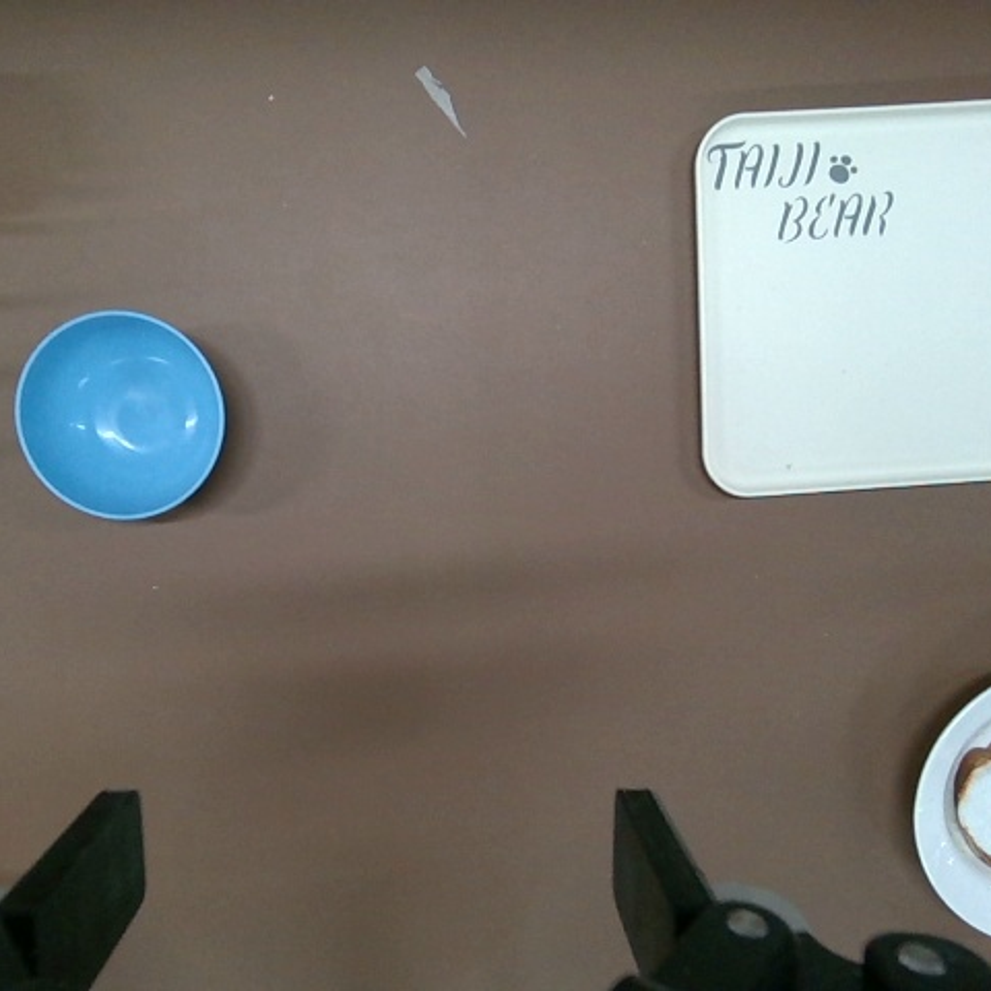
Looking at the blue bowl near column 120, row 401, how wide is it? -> 5 inches.
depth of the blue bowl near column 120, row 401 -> 22 inches.
